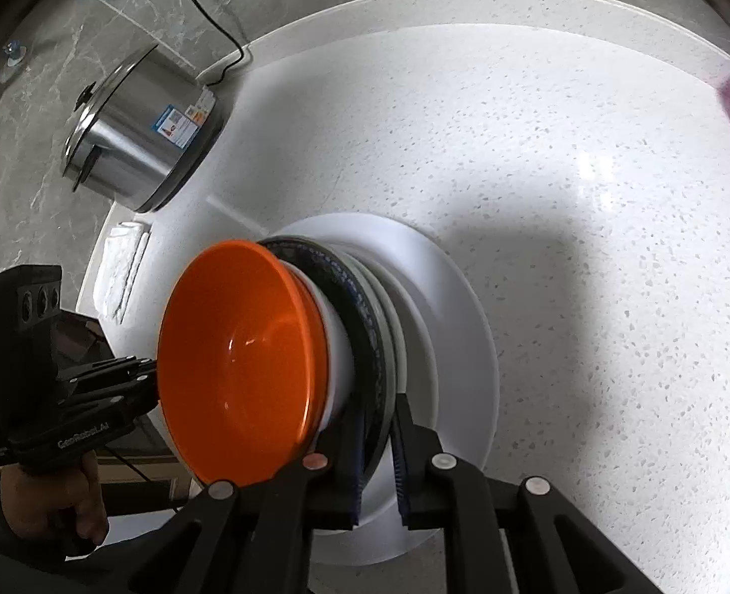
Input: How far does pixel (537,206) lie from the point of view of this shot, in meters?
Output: 0.162 m.
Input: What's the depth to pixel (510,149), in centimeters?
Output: 18.0 cm.
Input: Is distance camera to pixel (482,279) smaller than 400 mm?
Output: Yep.
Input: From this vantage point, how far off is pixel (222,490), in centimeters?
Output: 6.1 cm.
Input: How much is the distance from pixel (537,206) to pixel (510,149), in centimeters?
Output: 5.2 cm.
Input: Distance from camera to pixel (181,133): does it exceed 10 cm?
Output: Yep.
